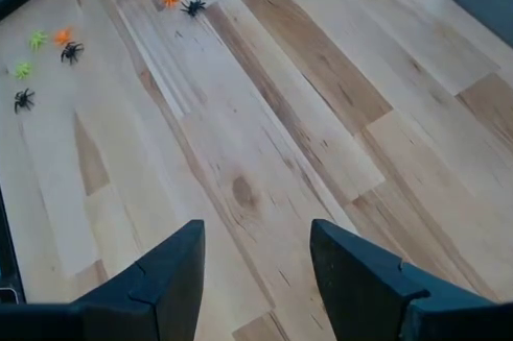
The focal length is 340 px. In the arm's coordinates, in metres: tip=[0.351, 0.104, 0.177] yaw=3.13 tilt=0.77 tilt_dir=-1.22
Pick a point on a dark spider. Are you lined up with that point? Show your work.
Dark spider: pixel (195, 4)
Where the gripper would land if lowered straight down: (318, 271)
Error right in the image ≈ -0.116 m
Error up in the image ≈ 0.311 m
Image right, in the arm's axes = (cos(yaw), sin(yaw)) = (cos(3.13), sin(3.13)) = (-1.000, 0.012)
Image up, in the arm's axes = (-sin(yaw), cos(yaw)) = (-0.012, -1.000)
Move = error right × image right + error up × image up = -0.116 × (-1.000, 0.012) + 0.311 × (-0.012, -1.000) = (0.112, -0.312) m
Goal = tip + move = (0.351, 0.104) + (0.112, -0.312) = (0.463, -0.208) m
Distance to move = √(0.112² + (-0.312)²) = 0.331 m
Lined up (within 0.02 m)? 0.331 ≥ 0.02, so no
